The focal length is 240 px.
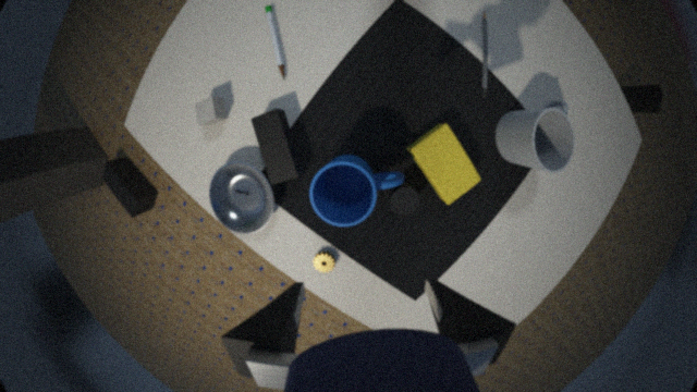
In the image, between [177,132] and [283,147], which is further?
[177,132]

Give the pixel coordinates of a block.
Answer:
(276,146)

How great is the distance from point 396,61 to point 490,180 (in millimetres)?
220

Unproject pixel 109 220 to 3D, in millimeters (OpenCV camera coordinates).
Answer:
(-2222, 228, 1495)

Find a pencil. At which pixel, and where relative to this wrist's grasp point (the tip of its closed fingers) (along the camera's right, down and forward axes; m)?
(274,40), offset (-0.114, -0.270, 0.166)

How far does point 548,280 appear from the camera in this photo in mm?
365

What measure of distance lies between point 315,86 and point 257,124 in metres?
0.10

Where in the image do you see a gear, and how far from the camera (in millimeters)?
(324,261), 377 millimeters

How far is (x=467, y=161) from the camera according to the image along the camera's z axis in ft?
0.94

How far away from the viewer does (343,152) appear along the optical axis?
1.090ft

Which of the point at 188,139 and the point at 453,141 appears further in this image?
the point at 188,139

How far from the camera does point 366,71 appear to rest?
30.2 cm

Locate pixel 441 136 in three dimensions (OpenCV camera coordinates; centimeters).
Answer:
(11.4, -7.3, 28.0)

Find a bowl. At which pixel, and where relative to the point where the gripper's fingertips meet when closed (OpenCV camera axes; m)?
(238, 204), offset (-0.183, -0.035, 0.235)

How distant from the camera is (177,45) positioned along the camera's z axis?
0.986 ft

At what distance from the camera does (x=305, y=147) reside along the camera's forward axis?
1.095 ft

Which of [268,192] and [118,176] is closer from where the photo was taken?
[268,192]

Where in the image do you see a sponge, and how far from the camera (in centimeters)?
(444, 162), 28.8 centimeters

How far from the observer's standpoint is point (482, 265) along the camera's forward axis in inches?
14.30

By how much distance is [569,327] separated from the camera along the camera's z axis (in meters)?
1.47

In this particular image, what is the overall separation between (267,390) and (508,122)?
9.226ft

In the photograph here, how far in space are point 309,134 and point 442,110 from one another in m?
0.19

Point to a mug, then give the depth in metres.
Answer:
(349, 190), 0.340 metres
